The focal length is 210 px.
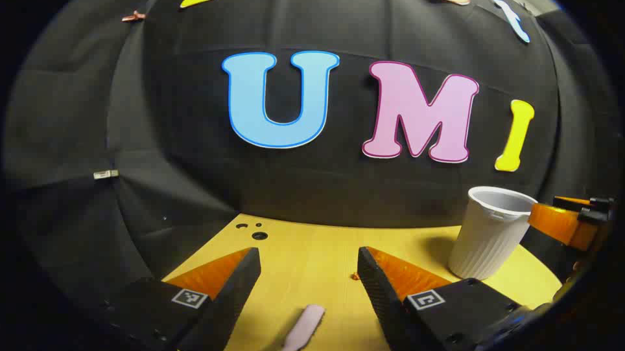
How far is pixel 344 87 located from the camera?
0.51 metres

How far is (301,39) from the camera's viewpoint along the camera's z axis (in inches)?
17.96

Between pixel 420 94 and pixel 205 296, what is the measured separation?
622 mm

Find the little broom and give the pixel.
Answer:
(295, 340)

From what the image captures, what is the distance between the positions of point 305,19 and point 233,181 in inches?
24.54

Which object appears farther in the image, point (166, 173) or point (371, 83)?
point (166, 173)

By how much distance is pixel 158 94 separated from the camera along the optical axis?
54.2 centimetres

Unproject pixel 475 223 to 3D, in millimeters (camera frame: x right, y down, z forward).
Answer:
(369, 134, 353)

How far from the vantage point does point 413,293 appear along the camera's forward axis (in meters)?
0.08

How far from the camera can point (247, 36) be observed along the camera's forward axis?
0.46 meters

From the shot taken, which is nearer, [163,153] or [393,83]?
[393,83]

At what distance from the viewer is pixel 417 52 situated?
1.441 ft

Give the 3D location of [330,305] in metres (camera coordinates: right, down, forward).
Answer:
(0.042, 0.326, 0.371)

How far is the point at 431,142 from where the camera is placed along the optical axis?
527 mm

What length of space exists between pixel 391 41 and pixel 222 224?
3.042ft

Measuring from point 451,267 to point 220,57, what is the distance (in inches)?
37.78

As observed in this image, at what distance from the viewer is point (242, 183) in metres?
0.66
